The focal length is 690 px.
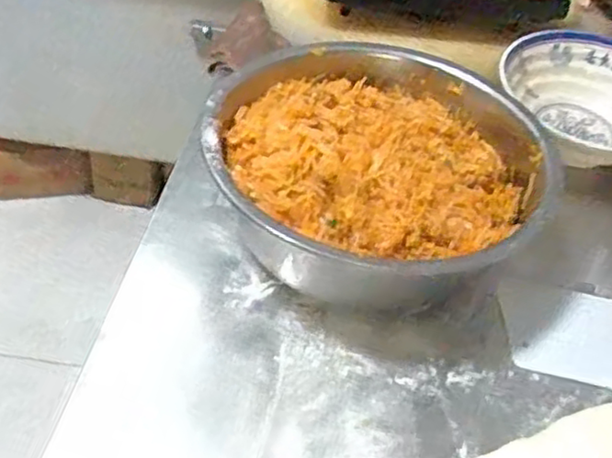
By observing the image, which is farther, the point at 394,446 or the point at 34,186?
the point at 34,186

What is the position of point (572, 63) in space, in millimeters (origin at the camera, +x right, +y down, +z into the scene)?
(307, -190, 792)

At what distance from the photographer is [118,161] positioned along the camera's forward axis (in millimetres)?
1702

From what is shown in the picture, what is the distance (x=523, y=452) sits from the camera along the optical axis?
0.455 meters

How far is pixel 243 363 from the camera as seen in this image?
52.5 centimetres

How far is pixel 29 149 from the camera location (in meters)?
1.682

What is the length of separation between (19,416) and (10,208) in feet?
1.952

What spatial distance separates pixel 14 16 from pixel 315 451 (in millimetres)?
1268

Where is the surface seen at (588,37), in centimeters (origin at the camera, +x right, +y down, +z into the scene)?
(32.9, -22.3, 80.0)

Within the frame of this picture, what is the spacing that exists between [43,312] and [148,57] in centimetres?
60.2

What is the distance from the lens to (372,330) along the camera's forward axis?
562 mm

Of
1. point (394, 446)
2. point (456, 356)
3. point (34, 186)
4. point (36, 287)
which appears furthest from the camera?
point (34, 186)

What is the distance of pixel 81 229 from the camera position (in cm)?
171.0

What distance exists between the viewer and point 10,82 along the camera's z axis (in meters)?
1.521

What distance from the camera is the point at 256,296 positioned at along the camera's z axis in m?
0.572

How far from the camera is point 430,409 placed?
515 millimetres

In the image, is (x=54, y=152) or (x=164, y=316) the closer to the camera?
(x=164, y=316)

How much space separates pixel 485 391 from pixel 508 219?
5.75 inches

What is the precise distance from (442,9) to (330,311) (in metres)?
0.549

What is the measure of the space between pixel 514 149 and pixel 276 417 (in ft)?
1.080

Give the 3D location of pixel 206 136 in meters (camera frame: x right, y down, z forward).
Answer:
(-0.079, -0.073, 0.543)

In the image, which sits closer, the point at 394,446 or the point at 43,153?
the point at 394,446

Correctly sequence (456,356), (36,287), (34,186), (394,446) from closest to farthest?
(394,446) < (456,356) < (36,287) < (34,186)
